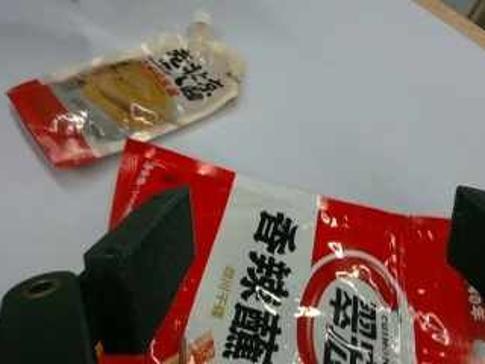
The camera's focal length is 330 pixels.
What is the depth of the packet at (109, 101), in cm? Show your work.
Real size: about 15.8 cm
Opposite edges: (31, 133), (233, 51)
Apparent size = sqrt((233 - 31)^2 + (133 - 51)^2) = 218 px
Depth = focal length * real size / apparent size = 330 * 15.8 / 218 = 23.9 cm
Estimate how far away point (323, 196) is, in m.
0.222
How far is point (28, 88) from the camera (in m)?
0.207
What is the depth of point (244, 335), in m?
0.160
